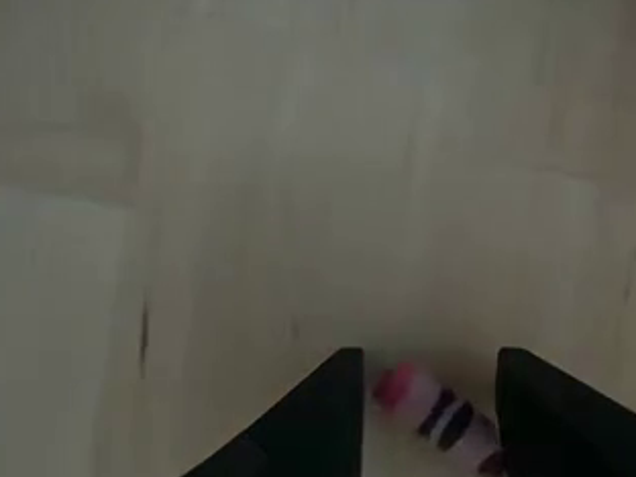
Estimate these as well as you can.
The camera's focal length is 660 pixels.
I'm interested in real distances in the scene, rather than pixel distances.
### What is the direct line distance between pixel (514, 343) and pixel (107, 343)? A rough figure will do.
Roughly 7 cm in a straight line.

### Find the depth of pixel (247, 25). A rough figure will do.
11 cm.

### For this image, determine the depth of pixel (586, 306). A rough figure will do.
Pixel (586, 306) sits about 11 cm away.

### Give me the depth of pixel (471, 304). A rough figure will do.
11 cm.

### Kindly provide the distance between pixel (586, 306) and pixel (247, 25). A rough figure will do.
~7 cm

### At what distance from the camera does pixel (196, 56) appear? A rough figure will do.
That's 11 cm.

